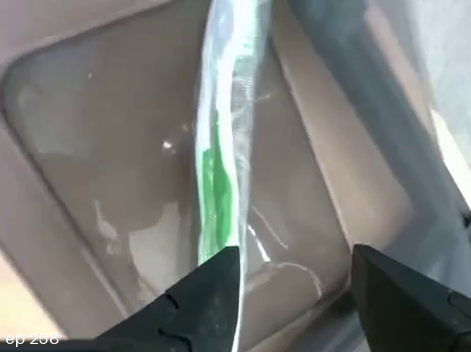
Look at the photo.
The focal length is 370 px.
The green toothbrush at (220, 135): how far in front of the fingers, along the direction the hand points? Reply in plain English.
Along where the gripper points, the separation between its tips and the green toothbrush at (220, 135) is 0.066 m.
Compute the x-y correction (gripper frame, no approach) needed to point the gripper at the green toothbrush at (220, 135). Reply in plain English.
In the wrist camera view, aligning the jaws with the green toothbrush at (220, 135) takes a move of 0.032 m left and 0.026 m up.
